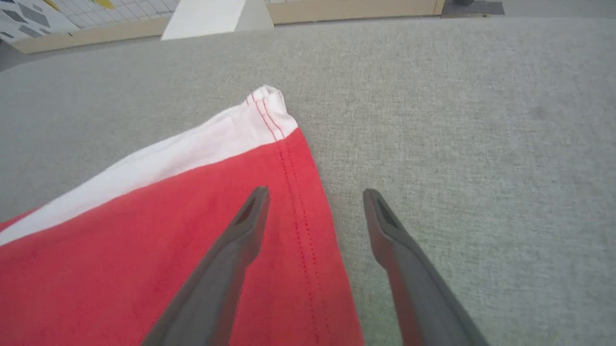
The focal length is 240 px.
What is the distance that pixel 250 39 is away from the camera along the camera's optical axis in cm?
21.5

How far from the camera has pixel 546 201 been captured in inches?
4.55

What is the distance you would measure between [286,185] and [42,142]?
25.0 cm

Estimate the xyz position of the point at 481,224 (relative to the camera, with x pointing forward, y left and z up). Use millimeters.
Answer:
(117, -87, -27)

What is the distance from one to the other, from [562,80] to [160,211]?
0.267 meters

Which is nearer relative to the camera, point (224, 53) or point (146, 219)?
point (146, 219)

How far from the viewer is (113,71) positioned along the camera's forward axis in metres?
0.235

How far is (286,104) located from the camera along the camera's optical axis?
17.2 cm

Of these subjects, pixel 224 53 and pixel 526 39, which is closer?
pixel 526 39

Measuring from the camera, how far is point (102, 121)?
20.4cm

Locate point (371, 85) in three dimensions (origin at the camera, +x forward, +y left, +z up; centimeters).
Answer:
(16.5, -4.4, 6.0)

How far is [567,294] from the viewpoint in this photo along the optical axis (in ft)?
0.327

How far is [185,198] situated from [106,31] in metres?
1.116

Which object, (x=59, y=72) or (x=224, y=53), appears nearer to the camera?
(x=224, y=53)

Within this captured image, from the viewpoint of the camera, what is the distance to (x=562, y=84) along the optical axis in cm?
13.9

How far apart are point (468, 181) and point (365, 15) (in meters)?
0.673

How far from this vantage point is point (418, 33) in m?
0.180
